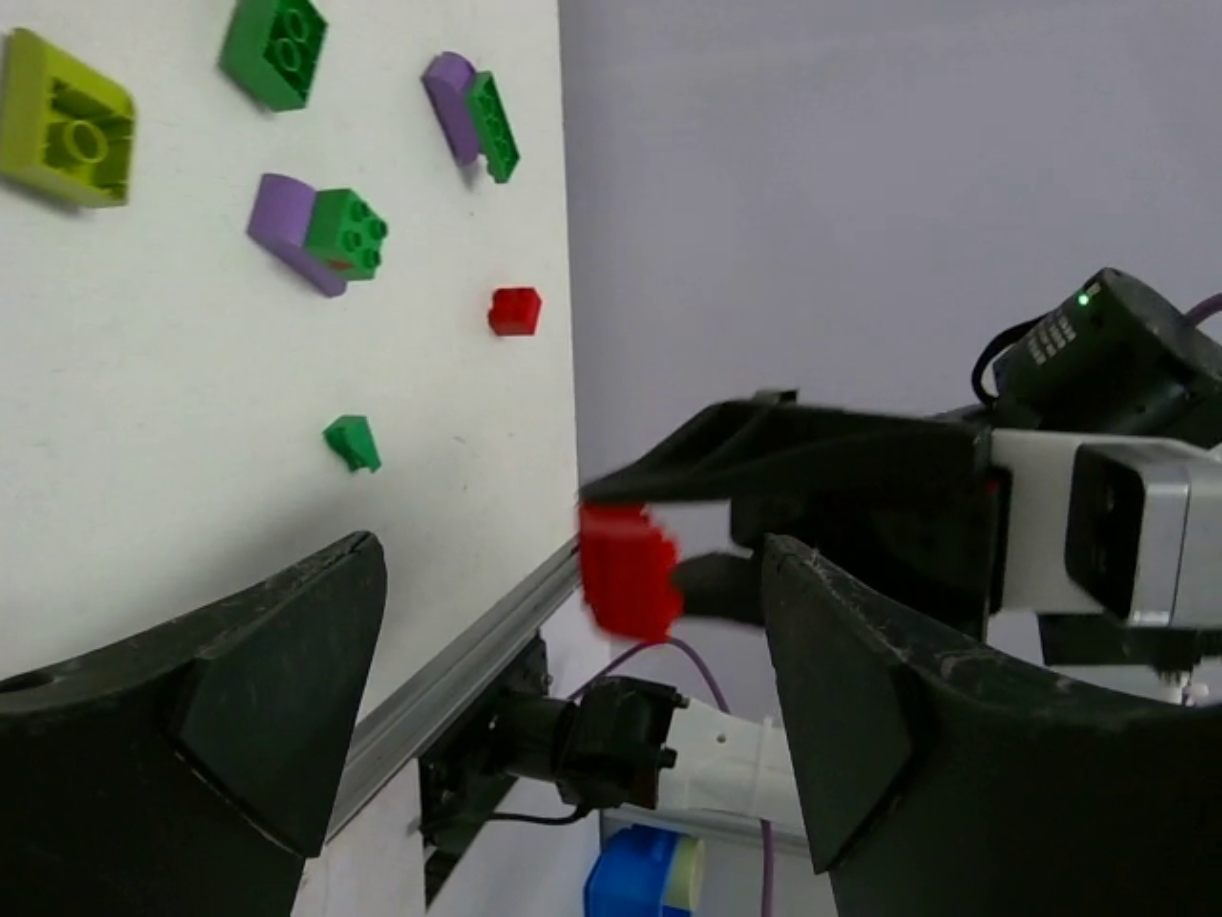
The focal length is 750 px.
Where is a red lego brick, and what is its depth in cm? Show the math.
Location: (516, 310)
Edge pixels: (489, 311), (539, 311)
Span in pixels = 539 − 489 = 50 px
True span ≈ 3.8 cm
Depth = focal length × true span ÷ span in pixels = 750 × 3.8 ÷ 50 = 57.0 cm
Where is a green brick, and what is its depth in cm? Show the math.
Location: (346, 234)
Edge pixels: (337, 273), (357, 195)
Span in pixels = √((357 − 337)² + (273 − 195)²) = 81 px
True span ≈ 3.8 cm
Depth = focal length × true span ÷ span in pixels = 750 × 3.8 ÷ 81 = 35.2 cm
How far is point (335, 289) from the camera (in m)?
0.389
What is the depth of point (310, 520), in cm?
39.2
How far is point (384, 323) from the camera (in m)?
0.444
